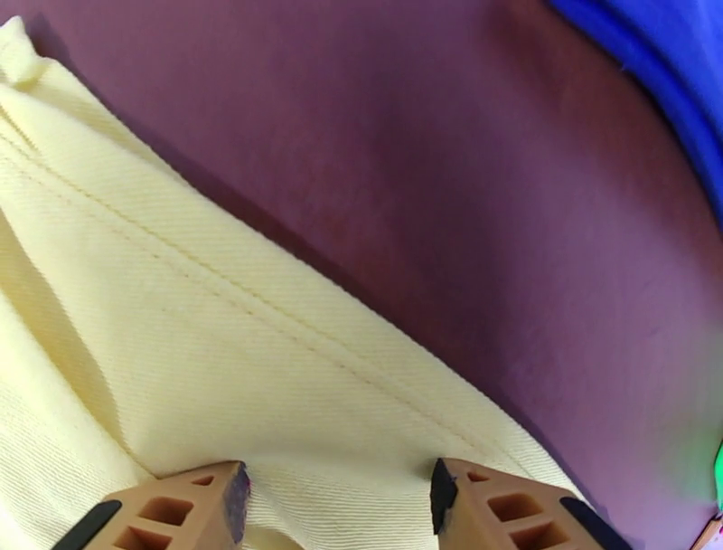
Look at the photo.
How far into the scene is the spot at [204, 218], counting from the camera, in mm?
About 76mm.
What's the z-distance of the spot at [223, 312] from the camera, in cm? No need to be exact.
Maybe 8cm.
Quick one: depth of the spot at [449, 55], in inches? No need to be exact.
I'd estimate 3in.
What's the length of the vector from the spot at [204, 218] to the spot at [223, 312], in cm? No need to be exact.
That's roughly 2cm.
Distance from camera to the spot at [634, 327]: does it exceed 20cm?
No
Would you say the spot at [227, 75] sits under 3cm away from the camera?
No
